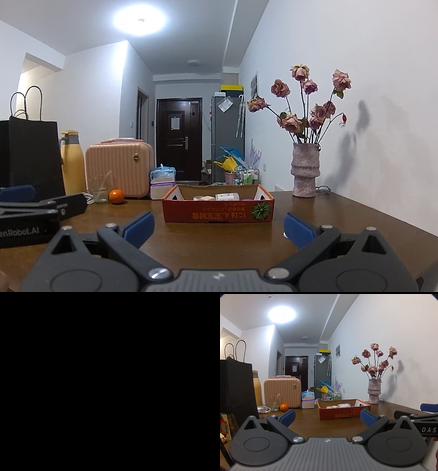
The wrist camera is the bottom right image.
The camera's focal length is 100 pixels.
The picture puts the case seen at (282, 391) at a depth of 0.720 m.
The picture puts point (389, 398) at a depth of 0.951 m.
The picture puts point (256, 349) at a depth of 2.417 m.
